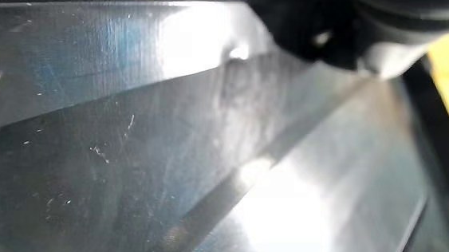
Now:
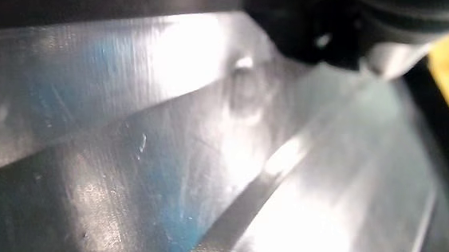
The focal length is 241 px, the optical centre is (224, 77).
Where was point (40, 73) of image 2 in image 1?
moved
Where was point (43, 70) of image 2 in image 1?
moved
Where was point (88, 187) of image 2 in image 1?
moved
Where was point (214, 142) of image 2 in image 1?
moved
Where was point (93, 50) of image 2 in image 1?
moved
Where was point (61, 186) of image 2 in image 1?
moved
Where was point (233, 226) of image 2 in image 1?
moved
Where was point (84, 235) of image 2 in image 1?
moved
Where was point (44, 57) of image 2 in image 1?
moved
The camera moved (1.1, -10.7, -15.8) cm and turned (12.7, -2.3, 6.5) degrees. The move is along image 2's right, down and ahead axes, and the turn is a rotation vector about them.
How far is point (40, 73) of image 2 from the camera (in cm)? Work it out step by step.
In image 1: it moved, so can't triangulate
Depth ≈ 4.1 cm
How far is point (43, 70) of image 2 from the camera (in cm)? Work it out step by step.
In image 1: it moved, so can't triangulate
Depth ≈ 4.1 cm
